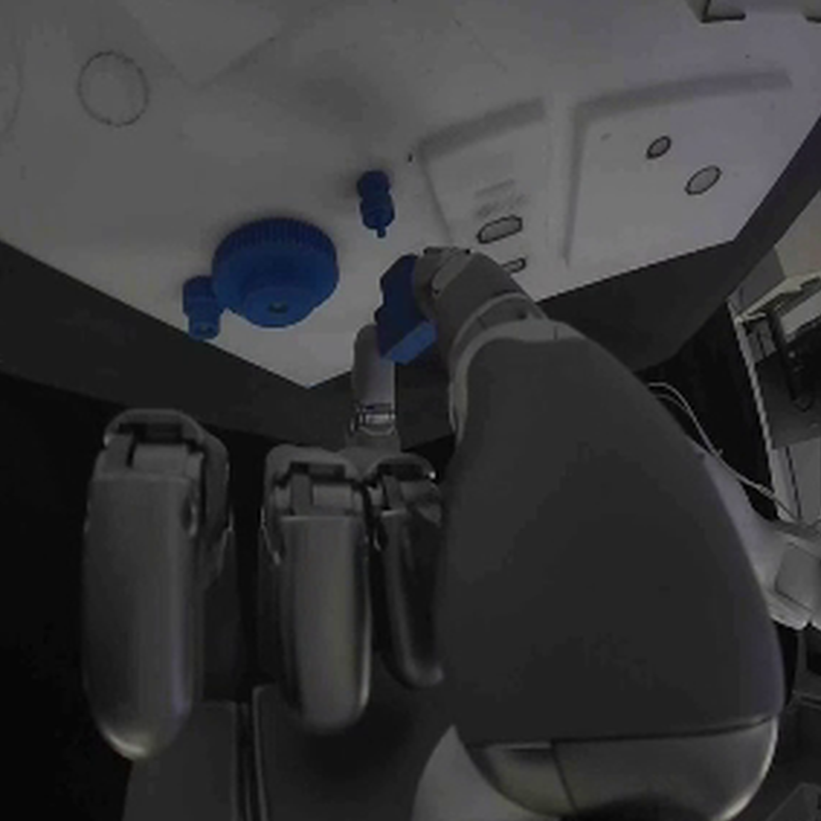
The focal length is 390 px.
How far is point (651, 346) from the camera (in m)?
0.506
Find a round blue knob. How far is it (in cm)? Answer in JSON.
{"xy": [265, 265], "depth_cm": 15.5}
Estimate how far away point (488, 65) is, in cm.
11.3
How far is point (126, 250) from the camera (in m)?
0.129
